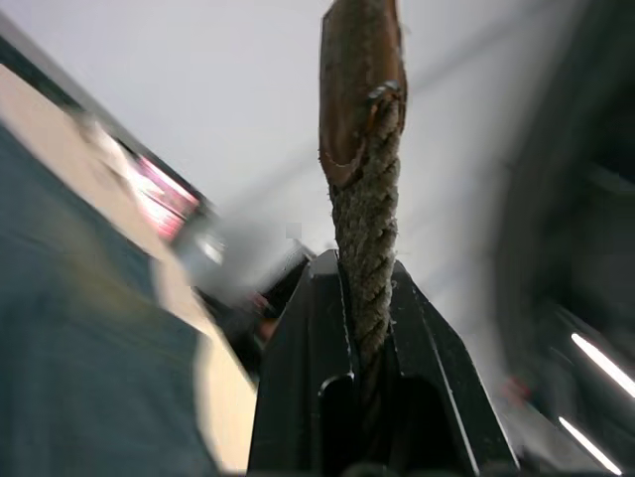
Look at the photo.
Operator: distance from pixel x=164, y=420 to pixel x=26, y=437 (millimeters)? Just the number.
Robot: 142
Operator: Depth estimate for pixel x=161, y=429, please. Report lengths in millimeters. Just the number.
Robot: 315
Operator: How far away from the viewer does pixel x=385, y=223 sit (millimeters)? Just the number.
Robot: 64
